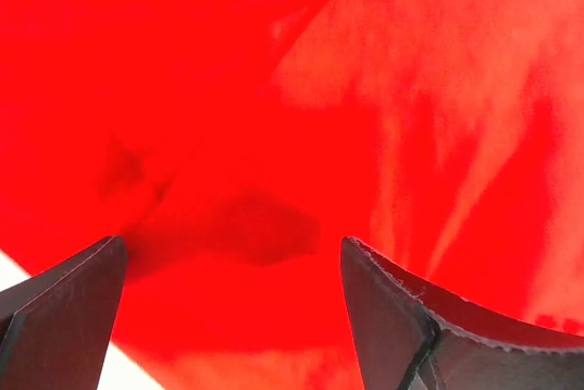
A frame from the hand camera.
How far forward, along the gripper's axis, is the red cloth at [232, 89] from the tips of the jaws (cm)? 4.1 cm
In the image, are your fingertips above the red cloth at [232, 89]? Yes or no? No
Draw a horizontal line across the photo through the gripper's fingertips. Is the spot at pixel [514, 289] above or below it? Below
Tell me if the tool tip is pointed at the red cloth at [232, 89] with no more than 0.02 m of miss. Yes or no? No
